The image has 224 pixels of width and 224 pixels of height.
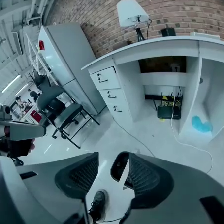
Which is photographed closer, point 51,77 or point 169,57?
point 169,57

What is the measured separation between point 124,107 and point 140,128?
11.49 inches

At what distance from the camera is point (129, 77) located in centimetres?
65.3

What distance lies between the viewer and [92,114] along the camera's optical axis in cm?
130.0

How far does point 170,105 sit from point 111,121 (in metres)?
0.807

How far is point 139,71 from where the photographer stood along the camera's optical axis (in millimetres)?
798

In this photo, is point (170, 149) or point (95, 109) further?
point (95, 109)

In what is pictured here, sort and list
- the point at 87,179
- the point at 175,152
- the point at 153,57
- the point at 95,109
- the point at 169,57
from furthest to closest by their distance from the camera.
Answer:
the point at 95,109 > the point at 153,57 > the point at 169,57 > the point at 175,152 > the point at 87,179

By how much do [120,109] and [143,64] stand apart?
25.54 inches

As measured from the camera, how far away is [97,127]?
1.052 metres

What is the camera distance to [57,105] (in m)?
1.058

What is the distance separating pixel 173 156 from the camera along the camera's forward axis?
43.8 cm

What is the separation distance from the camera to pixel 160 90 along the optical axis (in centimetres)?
86.2

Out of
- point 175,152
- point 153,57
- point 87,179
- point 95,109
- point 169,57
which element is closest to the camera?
point 87,179

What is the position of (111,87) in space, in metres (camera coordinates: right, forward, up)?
(-0.004, 0.660, 0.220)

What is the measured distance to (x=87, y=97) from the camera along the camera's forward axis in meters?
1.035

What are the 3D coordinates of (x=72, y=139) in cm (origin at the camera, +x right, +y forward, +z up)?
(-65.0, 106.5, -44.2)

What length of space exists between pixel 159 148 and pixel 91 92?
1.093 metres

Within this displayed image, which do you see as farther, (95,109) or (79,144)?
(95,109)

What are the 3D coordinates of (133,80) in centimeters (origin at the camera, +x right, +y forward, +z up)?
(22.2, 72.0, 32.7)

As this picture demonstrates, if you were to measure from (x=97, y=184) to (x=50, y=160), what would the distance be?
3.346 feet

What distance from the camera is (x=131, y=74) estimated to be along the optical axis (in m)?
0.676

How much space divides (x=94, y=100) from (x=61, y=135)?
32.72 inches
